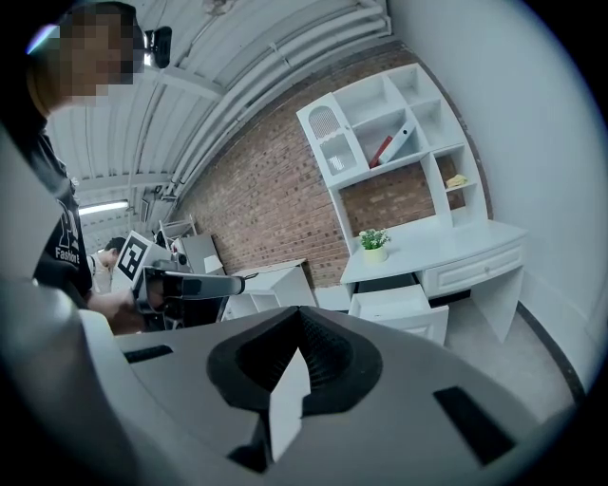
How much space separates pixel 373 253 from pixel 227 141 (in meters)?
2.22

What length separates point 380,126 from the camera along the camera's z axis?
0.81 meters

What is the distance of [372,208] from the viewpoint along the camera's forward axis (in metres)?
1.11

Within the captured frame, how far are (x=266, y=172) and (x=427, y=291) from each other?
168.3cm

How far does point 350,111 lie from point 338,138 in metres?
0.42

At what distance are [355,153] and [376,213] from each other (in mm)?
536

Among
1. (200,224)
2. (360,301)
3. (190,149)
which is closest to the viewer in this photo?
(360,301)

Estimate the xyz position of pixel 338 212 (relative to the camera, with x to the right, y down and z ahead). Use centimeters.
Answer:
(26.4, -18.2, 96.8)

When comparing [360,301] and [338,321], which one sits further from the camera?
[360,301]

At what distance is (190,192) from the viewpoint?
7.708 feet

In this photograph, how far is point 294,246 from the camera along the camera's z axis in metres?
1.55

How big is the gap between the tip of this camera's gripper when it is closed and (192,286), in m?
0.13

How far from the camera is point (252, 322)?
7.6 cm

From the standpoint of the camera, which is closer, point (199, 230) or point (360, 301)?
point (360, 301)

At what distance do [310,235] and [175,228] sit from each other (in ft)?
8.36

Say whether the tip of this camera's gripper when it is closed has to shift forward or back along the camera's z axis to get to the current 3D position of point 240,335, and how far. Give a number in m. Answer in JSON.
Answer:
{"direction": "back", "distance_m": 0.048}

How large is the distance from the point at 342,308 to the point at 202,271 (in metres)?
2.01

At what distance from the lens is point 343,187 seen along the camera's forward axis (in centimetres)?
113.6

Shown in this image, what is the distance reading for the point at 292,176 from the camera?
1369 mm

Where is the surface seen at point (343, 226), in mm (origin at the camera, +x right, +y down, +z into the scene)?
(300, -84, 979)

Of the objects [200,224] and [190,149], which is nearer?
[190,149]

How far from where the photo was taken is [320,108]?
806 mm

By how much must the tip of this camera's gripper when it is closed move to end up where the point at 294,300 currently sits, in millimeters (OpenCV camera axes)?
(-43, 499, 1102)

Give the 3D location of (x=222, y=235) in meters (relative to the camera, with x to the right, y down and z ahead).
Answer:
(-1.230, -0.038, 2.103)

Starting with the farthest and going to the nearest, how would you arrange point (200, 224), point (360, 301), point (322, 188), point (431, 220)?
point (200, 224), point (322, 188), point (431, 220), point (360, 301)

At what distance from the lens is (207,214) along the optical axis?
2188 millimetres

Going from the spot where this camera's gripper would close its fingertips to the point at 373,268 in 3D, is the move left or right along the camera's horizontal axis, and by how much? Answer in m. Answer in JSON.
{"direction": "right", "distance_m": 0.379}
